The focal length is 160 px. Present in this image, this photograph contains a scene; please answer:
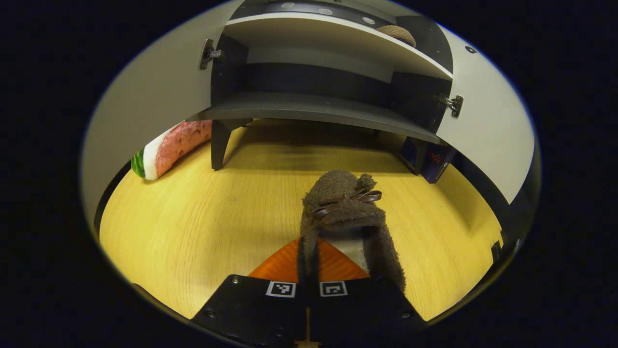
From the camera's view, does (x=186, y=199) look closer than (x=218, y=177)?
Yes

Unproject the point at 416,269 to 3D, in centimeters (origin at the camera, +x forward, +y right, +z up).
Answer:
(13.1, 14.4, -14.0)

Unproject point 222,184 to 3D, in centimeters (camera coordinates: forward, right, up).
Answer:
(21.9, -13.7, -1.3)

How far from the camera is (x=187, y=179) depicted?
0.701 feet

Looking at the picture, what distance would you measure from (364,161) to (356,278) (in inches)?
11.52

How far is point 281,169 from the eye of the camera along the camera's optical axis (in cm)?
26.6

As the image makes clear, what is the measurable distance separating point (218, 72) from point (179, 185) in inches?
8.74

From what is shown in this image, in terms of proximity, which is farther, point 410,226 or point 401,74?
point 401,74

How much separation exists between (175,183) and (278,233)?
0.216 meters

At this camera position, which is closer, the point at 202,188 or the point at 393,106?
the point at 202,188

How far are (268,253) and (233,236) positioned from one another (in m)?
0.048

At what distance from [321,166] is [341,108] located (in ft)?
0.414

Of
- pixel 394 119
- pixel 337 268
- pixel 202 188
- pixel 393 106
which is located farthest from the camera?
pixel 393 106

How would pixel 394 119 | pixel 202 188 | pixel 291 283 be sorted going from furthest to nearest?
pixel 394 119
pixel 202 188
pixel 291 283

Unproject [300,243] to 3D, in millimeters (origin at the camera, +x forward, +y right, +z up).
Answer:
(126, -7, -68)

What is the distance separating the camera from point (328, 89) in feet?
1.270

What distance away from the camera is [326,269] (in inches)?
3.43

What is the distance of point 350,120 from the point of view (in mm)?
207

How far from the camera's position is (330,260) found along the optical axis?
100mm

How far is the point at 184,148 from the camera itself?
241 mm

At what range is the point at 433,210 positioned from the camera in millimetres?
224

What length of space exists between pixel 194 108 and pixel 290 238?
0.215 m

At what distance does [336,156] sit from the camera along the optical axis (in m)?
0.327
